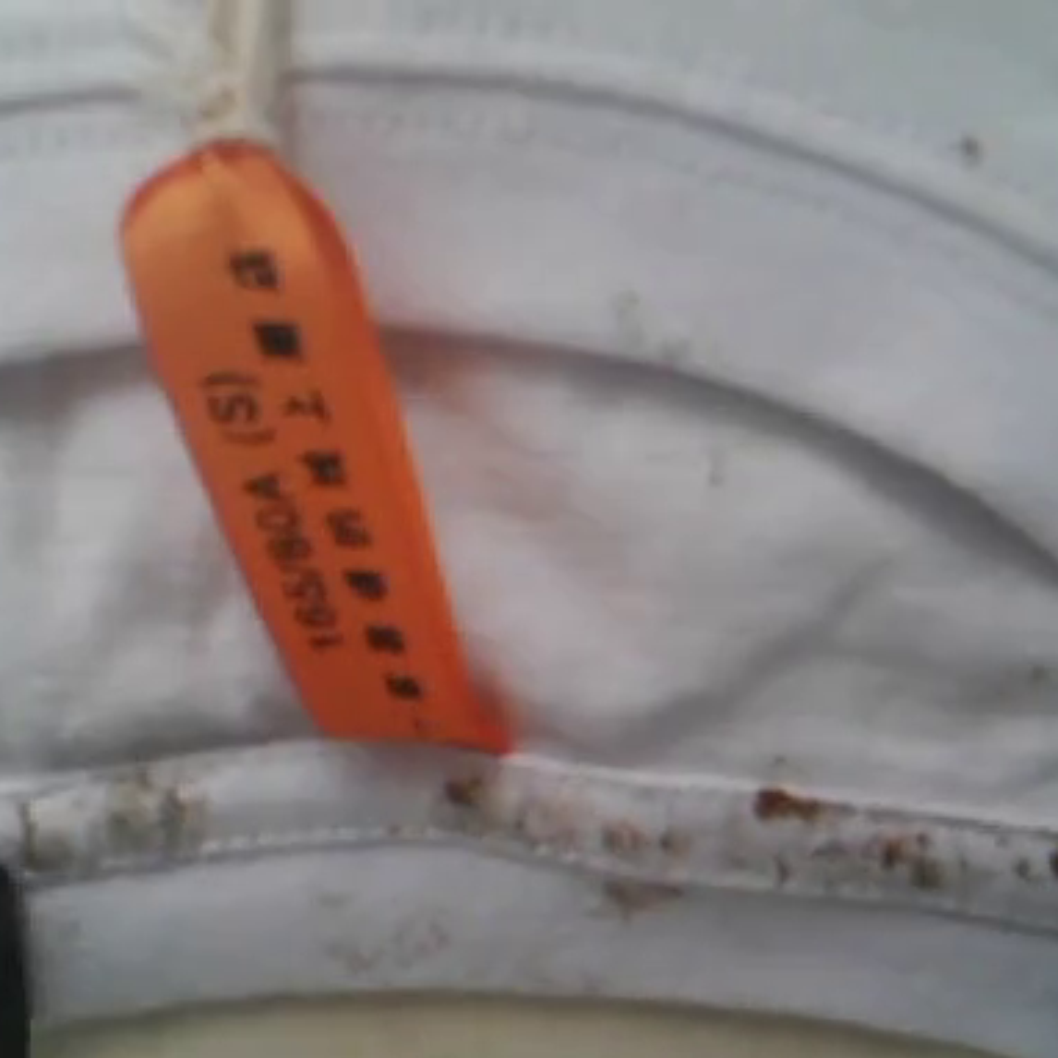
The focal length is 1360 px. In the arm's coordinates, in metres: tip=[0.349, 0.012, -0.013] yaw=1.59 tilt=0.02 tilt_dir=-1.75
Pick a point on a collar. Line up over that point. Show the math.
Collar: at (585, 859)
Spot straight below the gripper: (570, 960)
Gap right in the picture ≈ 0.001 m
Gap up in the picture ≈ 0.011 m
Picture right, in the arm's axes = (cos(yaw), sin(yaw)) = (cos(1.59), sin(1.59)) = (-0.019, 1.000)
Picture up, in the arm's axes = (-sin(yaw), cos(yaw)) = (-1.000, -0.019)
Move = gap right × picture right + gap up × picture up = 0.001 × (-0.019, 1.000) + 0.011 × (-1.000, -0.019) = (-0.011, 0.001) m
Goal = tip + move = (0.349, 0.012) + (-0.011, 0.001) = (0.338, 0.013) m
Distance to move = √((-0.011)² + 0.001²) = 0.011 m
Lined up before moving (within 0.02 m)? 0.011 < 0.02, so yes
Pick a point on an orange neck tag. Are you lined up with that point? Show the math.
Orange neck tag: at (294, 441)
Spot straight below the gripper: (570, 960)
Gap right in the picture ≈ -0.020 m
Gap up in the picture ≈ 0.048 m
Picture right, in the arm's axes = (cos(yaw), sin(yaw)) = (cos(1.59), sin(1.59)) = (-0.019, 1.000)
Picture up, in the arm's axes = (-sin(yaw), cos(yaw)) = (-1.000, -0.019)
Move = gap right × picture right + gap up × picture up = -0.020 × (-0.019, 1.000) + 0.048 × (-1.000, -0.019) = (-0.048, -0.021) m
Goal = tip + move = (0.349, 0.012) + (-0.048, -0.021) = (0.301, -0.009) m
Distance to move = √((-0.048)² + (-0.021)²) = 0.052 m
Lined up (within 0.02 m)? 0.052 ≥ 0.02, so no
